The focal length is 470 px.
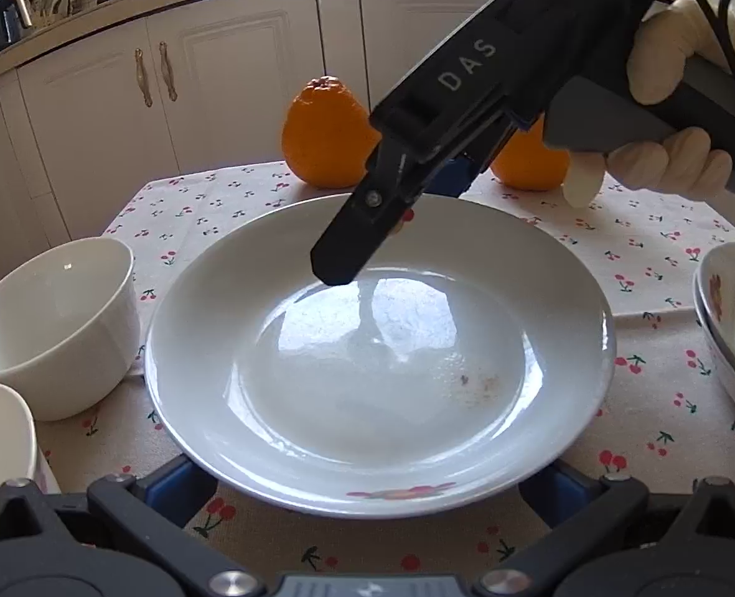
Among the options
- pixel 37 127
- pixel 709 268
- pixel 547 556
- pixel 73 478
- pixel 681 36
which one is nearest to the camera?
pixel 547 556

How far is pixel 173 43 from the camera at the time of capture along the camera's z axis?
33.25 inches

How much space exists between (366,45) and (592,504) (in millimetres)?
1006

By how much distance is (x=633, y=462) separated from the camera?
0.509 ft

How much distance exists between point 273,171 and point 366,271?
25.0 centimetres

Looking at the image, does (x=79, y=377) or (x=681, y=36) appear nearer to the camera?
(x=681, y=36)

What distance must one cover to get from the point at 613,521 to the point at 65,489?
20.7cm

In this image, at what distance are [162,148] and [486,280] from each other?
39.54 inches

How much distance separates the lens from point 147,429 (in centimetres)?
19.0

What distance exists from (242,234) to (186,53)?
0.89 metres

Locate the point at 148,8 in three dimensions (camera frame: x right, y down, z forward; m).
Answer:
(-0.458, -0.626, 0.761)

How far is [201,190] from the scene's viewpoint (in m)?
0.42

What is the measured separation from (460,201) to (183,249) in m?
0.21

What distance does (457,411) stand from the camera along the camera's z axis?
6.58 inches

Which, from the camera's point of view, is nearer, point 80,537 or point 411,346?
point 80,537

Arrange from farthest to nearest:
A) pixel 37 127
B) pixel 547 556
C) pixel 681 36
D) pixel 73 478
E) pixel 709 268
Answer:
pixel 37 127 → pixel 709 268 → pixel 73 478 → pixel 681 36 → pixel 547 556

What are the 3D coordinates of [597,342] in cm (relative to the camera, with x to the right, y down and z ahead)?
(8.0, 1.4, 14.7)

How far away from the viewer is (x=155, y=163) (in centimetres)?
100.6

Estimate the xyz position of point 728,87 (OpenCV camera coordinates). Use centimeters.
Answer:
(14.7, -9.1, 13.3)

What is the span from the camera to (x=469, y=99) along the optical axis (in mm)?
116

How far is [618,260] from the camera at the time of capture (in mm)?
276

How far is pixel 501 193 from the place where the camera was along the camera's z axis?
36.5 centimetres
